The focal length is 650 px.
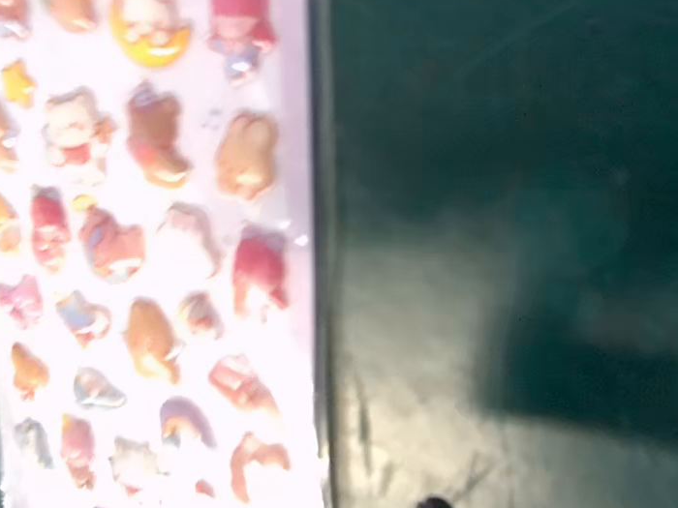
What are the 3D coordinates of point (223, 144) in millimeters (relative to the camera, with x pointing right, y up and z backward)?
(-21, 19, -113)

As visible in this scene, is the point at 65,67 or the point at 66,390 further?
the point at 66,390

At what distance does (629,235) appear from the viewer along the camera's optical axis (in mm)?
94

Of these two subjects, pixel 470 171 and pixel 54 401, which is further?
pixel 54 401

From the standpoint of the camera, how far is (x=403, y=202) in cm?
10.4

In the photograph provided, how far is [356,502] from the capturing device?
0.128m

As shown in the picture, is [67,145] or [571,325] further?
[67,145]

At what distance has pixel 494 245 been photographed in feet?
0.334

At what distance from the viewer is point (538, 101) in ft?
0.304

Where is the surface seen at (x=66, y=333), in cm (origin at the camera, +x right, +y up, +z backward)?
(-6.4, -1.7, -14.5)

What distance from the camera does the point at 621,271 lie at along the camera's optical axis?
3.79 inches

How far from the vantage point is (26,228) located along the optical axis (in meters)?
0.140

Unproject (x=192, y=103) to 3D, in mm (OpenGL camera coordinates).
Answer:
(-27, 26, -113)

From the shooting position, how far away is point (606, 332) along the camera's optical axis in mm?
100

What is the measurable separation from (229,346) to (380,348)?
31mm

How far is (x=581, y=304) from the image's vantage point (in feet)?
0.328

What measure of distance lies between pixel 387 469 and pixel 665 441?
4.4 cm

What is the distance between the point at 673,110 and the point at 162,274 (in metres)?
0.089

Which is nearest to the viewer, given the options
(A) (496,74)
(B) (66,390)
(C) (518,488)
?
(A) (496,74)

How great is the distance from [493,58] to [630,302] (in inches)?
1.43

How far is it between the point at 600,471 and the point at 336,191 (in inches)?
2.18

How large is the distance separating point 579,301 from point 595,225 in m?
0.011

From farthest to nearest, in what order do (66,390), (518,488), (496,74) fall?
(66,390) > (518,488) > (496,74)
